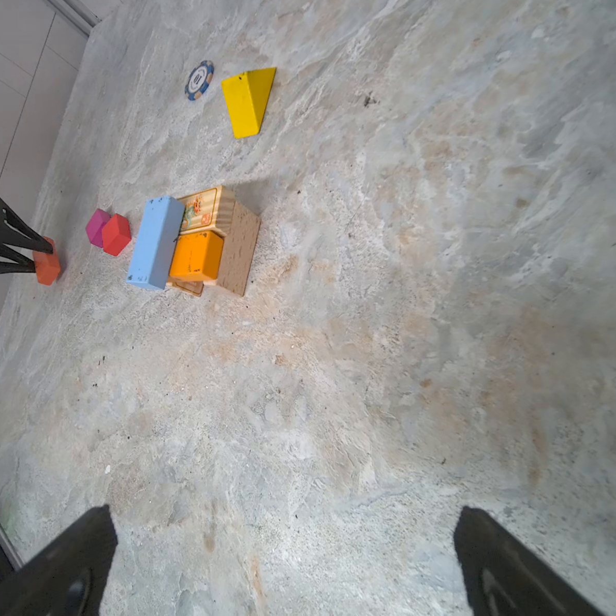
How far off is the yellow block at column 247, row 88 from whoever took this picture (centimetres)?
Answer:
27.9
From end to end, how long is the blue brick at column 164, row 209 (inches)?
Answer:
2.5
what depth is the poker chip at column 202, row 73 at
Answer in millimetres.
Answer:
364
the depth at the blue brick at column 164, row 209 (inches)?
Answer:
9.6
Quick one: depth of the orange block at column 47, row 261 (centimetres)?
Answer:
45.4
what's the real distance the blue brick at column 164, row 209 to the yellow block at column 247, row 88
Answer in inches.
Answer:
4.8
